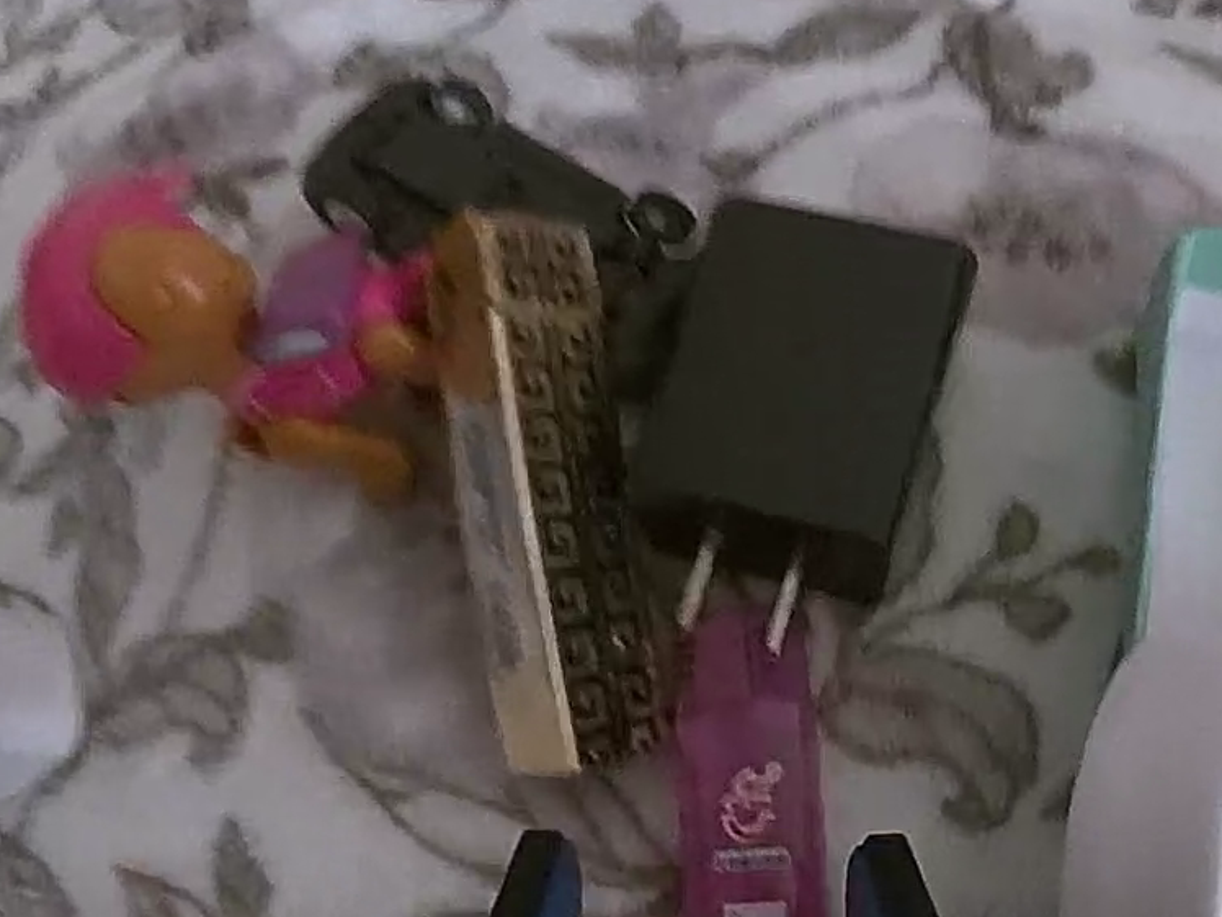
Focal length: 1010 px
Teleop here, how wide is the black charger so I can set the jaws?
It measures about 3.6 cm.
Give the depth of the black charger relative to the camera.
Roughly 13.3 cm from the viewpoint.
